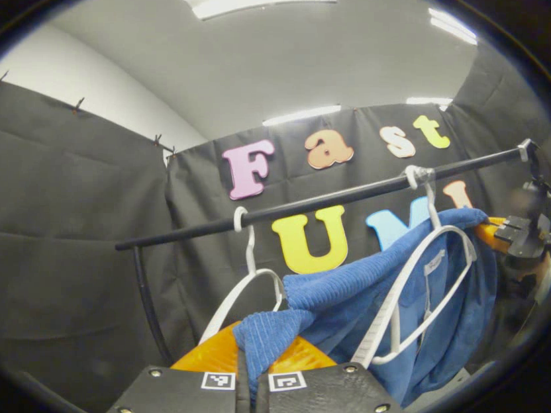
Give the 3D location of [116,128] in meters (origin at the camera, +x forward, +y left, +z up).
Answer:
(0.834, 0.845, 0.499)

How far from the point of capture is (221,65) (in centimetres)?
176.4

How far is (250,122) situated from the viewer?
286.2 cm

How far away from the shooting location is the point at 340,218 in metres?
0.89

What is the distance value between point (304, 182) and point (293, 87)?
1.97 meters

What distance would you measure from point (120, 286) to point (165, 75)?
239.5cm

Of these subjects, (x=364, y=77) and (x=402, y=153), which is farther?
(x=364, y=77)

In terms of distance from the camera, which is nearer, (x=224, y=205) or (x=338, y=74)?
(x=224, y=205)

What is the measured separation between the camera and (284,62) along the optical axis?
1829 mm

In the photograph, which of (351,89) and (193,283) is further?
(351,89)

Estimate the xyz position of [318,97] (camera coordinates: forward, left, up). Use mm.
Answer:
(2407, -610, 1613)

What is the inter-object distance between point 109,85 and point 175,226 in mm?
1709

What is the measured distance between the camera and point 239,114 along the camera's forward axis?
266.0cm

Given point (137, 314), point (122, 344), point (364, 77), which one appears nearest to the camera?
point (122, 344)

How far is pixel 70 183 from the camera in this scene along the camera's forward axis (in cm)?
50.8

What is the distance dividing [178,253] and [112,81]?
1963 millimetres

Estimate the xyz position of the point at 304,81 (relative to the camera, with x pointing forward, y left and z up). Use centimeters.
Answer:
(212.3, -39.6, 170.8)

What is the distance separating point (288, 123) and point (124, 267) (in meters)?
1.21

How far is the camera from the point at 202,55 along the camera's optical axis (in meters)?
1.56

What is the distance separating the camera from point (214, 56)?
5.299ft

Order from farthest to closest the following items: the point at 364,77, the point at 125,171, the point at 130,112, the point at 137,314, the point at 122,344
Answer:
1. the point at 364,77
2. the point at 130,112
3. the point at 125,171
4. the point at 137,314
5. the point at 122,344

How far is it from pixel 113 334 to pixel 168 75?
2.61 meters

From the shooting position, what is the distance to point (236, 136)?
1.20m
